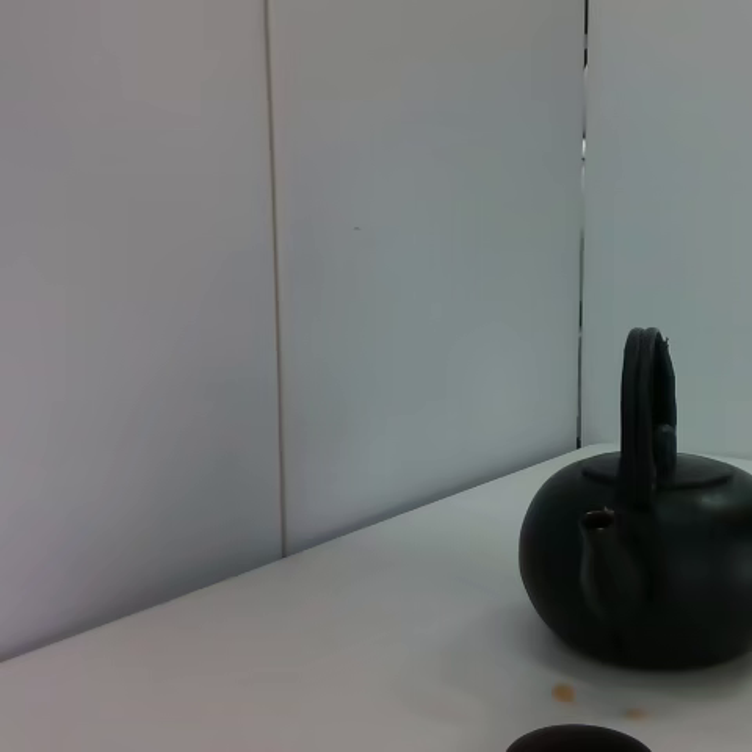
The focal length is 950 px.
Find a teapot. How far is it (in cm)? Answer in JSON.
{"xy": [658, 556], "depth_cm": 40.0}
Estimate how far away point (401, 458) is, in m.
0.731
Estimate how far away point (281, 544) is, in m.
0.633
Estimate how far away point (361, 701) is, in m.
0.423
